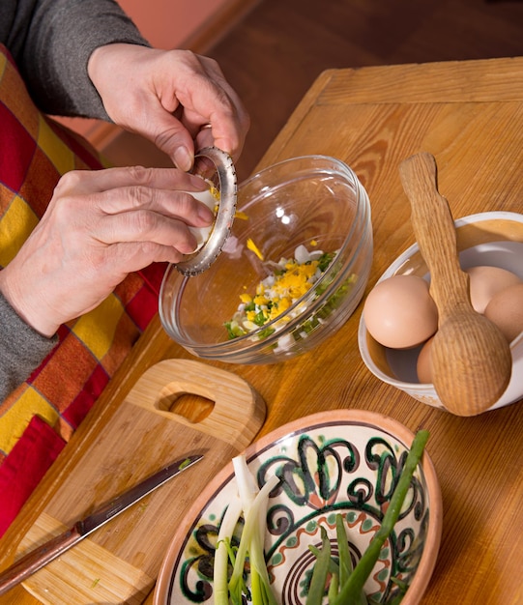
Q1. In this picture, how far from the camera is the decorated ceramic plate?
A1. Roughly 0.653 m.

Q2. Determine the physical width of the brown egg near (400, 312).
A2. Roughly 0.045 m.

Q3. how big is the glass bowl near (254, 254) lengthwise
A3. Roughly 0.180 m.

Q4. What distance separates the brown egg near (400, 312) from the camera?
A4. Roughly 0.637 m.

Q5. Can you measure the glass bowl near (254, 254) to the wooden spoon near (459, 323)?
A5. Roughly 0.287 m.

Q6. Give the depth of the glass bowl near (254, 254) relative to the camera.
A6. Roughly 0.824 m.

